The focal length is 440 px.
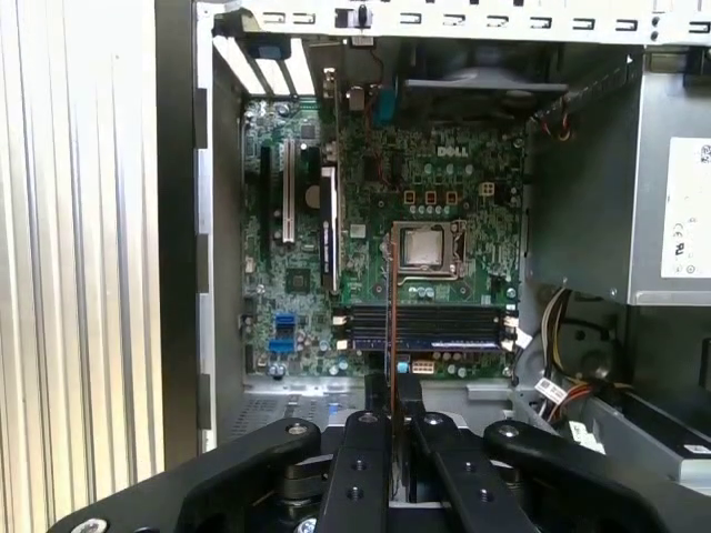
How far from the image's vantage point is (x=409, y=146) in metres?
0.381

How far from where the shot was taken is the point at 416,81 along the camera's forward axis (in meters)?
0.237

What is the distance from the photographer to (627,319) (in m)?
0.404

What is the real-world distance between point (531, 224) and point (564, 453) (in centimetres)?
32.3

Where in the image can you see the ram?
(391, 312)

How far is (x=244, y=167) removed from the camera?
0.378 m

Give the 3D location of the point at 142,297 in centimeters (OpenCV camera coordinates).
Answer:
(-19.6, 2.4, 40.0)

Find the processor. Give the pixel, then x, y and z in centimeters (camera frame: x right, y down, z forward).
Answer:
(424, 248), at (6.0, -2.0, 38.4)

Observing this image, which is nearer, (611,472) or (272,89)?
(611,472)

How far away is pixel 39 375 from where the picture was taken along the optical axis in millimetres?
408

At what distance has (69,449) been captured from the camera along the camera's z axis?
16.24 inches

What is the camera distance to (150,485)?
3.29 inches

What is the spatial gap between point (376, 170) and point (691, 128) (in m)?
0.220

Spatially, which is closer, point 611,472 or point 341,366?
point 611,472

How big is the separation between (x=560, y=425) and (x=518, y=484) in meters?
0.338

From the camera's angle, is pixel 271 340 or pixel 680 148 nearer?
pixel 680 148

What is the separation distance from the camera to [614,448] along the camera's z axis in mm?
322

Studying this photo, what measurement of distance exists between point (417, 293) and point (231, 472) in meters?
0.312

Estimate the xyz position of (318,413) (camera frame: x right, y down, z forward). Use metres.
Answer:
(-0.031, 0.118, 0.364)
